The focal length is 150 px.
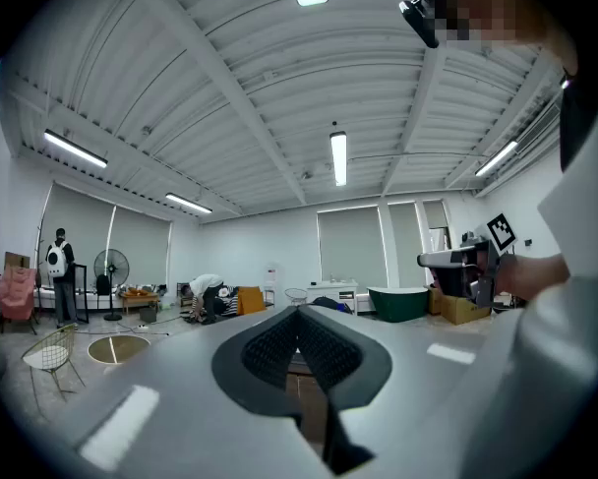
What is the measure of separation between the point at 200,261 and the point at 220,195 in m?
2.56

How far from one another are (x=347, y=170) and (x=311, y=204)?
1.26 meters

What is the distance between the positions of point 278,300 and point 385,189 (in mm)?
3666

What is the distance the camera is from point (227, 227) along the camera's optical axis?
172.16 inches

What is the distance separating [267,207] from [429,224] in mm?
4378

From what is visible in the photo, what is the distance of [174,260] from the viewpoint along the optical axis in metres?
3.68

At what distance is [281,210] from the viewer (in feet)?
13.29

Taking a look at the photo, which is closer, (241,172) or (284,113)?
(284,113)

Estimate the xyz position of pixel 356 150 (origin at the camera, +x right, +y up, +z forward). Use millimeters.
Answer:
(949, 1443, 2103)

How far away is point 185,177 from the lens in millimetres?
2317

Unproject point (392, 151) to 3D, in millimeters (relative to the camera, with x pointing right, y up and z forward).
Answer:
(1619, 1486, 2051)

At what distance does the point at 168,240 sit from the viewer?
11.868ft

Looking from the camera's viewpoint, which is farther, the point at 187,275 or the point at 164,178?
the point at 187,275

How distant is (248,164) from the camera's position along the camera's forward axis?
2297 mm

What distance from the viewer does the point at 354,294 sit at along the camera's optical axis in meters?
2.77

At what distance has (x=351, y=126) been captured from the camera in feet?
5.30

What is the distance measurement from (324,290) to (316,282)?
0.35 meters

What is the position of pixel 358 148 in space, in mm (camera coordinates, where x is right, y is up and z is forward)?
(957, 1454, 2030)

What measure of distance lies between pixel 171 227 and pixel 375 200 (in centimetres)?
590.3

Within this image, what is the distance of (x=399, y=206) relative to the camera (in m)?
3.38

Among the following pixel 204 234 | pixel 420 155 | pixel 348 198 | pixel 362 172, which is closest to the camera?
pixel 420 155

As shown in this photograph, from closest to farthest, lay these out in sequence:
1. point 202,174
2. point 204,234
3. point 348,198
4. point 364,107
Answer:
point 364,107 < point 202,174 < point 348,198 < point 204,234

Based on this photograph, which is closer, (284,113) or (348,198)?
(284,113)
